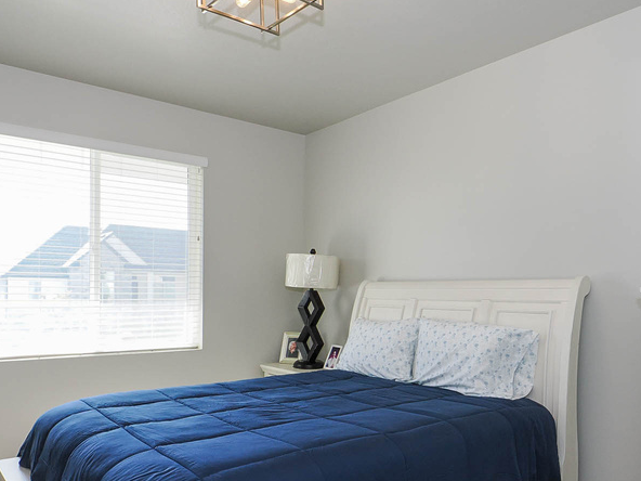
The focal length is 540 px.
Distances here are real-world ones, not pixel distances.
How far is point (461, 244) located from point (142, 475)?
237 centimetres

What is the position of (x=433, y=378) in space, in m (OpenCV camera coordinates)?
(0.59, 0.72, 2.71)

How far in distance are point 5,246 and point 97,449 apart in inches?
83.0

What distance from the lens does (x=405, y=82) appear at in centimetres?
356

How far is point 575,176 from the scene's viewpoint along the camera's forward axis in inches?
108

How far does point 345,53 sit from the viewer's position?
10.3ft

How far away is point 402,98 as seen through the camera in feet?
12.6

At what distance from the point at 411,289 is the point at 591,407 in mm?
1257

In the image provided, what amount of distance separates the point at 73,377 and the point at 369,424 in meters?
2.35

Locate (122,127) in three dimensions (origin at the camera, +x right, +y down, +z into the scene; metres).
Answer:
(-1.34, -0.76, 3.83)

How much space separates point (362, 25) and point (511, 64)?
0.91 meters

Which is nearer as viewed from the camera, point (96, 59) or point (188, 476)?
point (188, 476)

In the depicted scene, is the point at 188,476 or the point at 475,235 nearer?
the point at 188,476

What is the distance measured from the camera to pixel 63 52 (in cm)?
321

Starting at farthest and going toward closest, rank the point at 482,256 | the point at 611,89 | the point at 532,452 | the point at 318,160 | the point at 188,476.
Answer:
the point at 318,160, the point at 482,256, the point at 611,89, the point at 532,452, the point at 188,476

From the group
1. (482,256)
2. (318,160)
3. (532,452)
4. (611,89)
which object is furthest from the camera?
(318,160)

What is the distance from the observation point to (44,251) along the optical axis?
3493 millimetres

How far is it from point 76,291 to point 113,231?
1.56ft

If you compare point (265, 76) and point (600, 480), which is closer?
point (600, 480)

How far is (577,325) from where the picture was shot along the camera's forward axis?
2.52 meters

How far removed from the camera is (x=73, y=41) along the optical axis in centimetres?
307

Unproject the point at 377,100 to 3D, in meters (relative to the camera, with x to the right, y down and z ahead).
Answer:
(0.41, -0.97, 3.89)

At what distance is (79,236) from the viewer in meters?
3.63
